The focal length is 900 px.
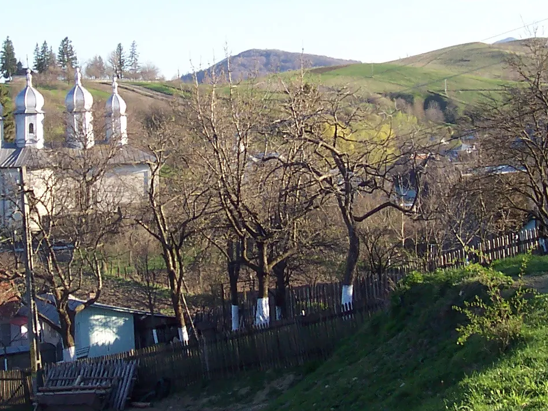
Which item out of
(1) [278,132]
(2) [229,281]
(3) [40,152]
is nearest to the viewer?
(1) [278,132]

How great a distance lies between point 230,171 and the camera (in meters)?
22.1

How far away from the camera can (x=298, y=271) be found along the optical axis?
3162 centimetres

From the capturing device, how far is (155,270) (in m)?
44.2

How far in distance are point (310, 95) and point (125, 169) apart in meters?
38.2

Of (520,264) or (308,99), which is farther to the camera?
(308,99)

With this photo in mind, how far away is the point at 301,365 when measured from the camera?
19679 mm

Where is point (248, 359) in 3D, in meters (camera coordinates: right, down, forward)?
(-0.63, 3.61, 21.65)

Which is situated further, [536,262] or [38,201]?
[38,201]

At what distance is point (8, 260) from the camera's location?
38738mm

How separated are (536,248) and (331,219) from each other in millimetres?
11588

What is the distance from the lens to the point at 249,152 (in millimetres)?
22876

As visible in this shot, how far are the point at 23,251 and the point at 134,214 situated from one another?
16.4 feet

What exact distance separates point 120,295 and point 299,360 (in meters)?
22.1

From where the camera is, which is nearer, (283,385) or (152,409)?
(283,385)

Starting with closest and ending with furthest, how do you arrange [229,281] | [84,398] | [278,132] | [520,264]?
1. [520,264]
2. [278,132]
3. [84,398]
4. [229,281]

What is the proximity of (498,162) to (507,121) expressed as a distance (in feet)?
8.08

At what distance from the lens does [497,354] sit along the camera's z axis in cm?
1078

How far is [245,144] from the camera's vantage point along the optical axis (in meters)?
22.4

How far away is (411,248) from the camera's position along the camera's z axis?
28.8m

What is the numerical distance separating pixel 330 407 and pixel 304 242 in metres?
12.5

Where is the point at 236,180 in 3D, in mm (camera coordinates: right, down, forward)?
(-896, -600, 21380)

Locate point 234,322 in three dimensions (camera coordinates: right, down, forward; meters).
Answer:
(-1.09, 3.17, 24.95)
